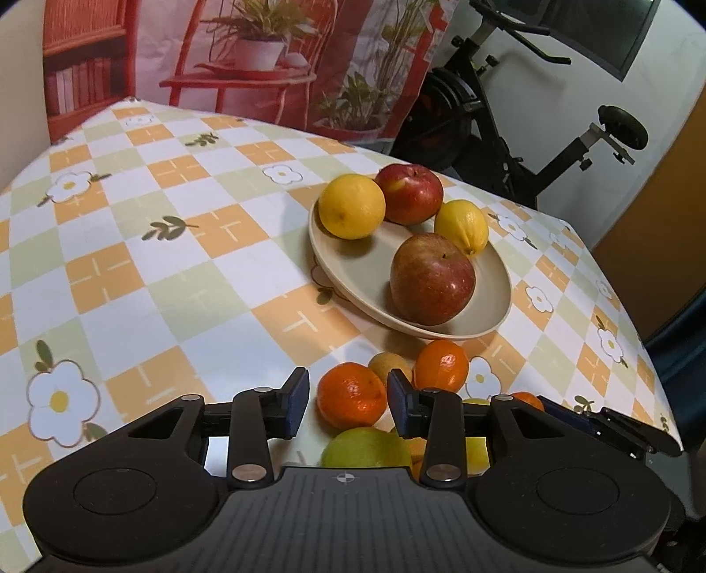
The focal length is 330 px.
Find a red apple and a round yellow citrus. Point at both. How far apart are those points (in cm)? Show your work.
Red apple: at (432, 277), depth ≈ 21.3 cm
Round yellow citrus: at (351, 203), depth ≈ 25.3 cm
Offset in the image plane ≈ 8.0 cm
Depth offset = 25.3 - 21.3 = 4.0 cm
Distance = √(offset in the image plane² + depth offset²) = √(8.0² + 4.0²) = 8.9 cm
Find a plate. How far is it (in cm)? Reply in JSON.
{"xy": [356, 267], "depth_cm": 27.0}
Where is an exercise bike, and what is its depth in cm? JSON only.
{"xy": [437, 138], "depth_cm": 122.0}
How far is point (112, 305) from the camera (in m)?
0.183
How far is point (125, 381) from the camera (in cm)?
15.9
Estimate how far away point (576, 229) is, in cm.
118.5
